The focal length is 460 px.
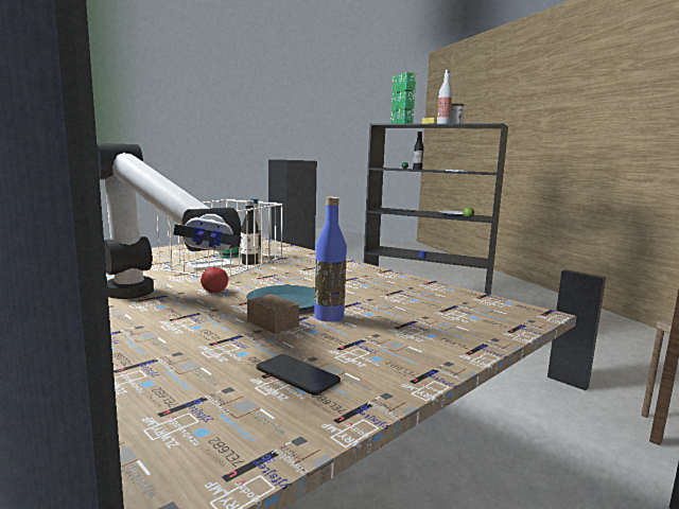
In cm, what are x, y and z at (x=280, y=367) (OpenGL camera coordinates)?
(-11.0, -21.1, -86.1)

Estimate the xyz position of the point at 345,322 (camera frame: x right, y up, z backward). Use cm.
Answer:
(1.4, -16.7, -112.7)

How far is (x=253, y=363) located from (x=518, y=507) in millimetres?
1198

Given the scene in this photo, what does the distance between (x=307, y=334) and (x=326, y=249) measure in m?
0.203

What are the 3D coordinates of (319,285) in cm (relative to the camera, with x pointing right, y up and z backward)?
(-4.8, -7.6, -111.9)

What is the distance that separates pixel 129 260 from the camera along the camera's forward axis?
4.093 ft

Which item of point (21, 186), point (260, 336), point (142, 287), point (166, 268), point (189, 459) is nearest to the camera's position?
point (21, 186)

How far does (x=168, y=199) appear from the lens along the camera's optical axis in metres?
1.107

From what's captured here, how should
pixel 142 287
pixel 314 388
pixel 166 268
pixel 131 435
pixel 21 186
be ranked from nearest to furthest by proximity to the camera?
pixel 21 186, pixel 131 435, pixel 314 388, pixel 142 287, pixel 166 268

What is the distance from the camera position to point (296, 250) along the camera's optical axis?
1.960 metres

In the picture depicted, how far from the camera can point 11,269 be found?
0.557m

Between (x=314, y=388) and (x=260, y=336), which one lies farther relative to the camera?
(x=260, y=336)

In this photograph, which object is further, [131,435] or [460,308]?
[460,308]

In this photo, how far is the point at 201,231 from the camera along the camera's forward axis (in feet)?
2.930

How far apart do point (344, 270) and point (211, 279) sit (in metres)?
0.411

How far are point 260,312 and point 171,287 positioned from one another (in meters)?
0.435

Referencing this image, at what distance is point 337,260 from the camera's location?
1.101m

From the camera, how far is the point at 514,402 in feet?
7.314

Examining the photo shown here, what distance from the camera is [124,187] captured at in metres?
1.241

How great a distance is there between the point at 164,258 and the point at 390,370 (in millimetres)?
1168

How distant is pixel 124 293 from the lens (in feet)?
4.086

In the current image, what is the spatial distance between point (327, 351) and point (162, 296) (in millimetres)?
577
